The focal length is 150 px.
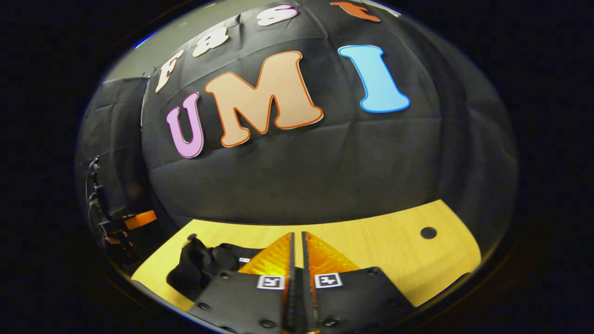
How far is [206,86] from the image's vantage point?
0.40 meters

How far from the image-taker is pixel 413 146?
346 mm

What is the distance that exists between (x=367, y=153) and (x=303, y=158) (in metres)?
0.19

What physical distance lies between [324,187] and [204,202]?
1.737ft

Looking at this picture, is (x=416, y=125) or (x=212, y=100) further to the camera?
(x=212, y=100)

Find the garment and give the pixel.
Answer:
(204,265)

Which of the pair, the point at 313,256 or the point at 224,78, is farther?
the point at 224,78

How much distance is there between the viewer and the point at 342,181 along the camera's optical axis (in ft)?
1.43

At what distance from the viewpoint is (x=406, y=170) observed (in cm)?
37.2

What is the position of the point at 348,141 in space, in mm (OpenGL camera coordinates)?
(153, 126, -395)

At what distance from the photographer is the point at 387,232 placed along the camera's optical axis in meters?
0.34

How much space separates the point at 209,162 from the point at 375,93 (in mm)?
635

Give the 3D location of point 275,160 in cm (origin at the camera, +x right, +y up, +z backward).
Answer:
(-5.5, 7.4, -46.3)

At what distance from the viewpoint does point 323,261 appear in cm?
8.9

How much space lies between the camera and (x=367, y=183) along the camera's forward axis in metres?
0.42

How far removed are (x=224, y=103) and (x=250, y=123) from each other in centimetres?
14.2

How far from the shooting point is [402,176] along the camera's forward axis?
38.1cm

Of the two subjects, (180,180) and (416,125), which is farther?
(180,180)
